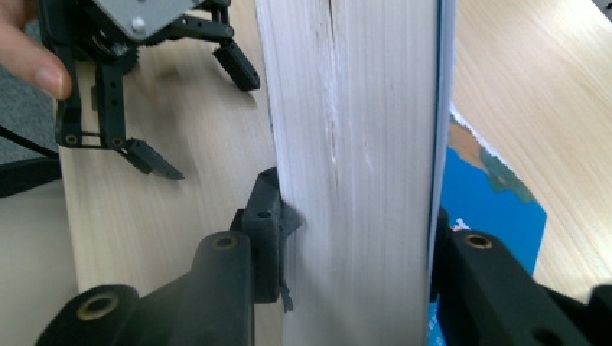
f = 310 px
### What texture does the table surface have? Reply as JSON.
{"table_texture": "light wood grain"}

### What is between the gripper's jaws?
A thick book is between the jaws, with its page edges facing the camera.

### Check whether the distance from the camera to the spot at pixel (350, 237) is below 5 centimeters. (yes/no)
no

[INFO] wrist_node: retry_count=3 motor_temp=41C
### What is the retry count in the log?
The retry count is 3.

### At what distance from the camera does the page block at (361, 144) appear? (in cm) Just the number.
7.7

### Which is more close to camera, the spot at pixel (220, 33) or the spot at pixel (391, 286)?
spot at pixel (391, 286)

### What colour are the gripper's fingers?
The gripper's fingers are black.

